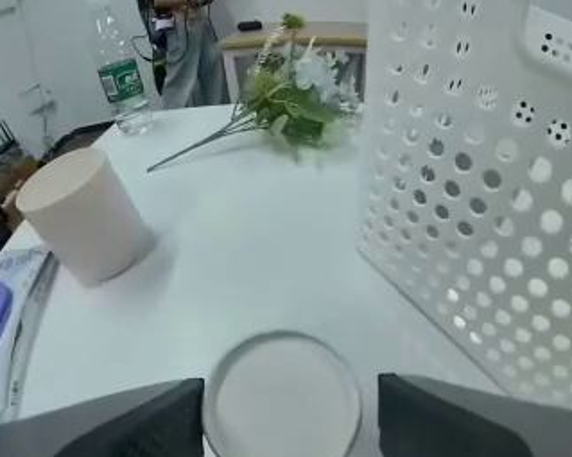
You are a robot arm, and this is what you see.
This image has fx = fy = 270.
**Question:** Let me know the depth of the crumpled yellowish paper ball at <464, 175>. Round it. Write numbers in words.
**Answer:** crumpled yellowish paper ball not visible

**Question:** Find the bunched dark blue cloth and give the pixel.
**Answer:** not in this picture

**Question:** So how far away from us is point <273, 138> in this picture? Round it. Write numbers in words.
**Answer:** thirty-eight centimetres

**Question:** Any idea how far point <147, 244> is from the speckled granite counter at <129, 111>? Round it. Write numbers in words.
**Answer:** not found

**Question:** How far is the white table at <232, 260> from me, looking through this camera? Round it. Write numbers in words.
**Answer:** twenty-three centimetres

**Question:** What's the depth of point <126, 167> in this frame? Round it. Write numbers in words.
**Answer:** thirty-six centimetres

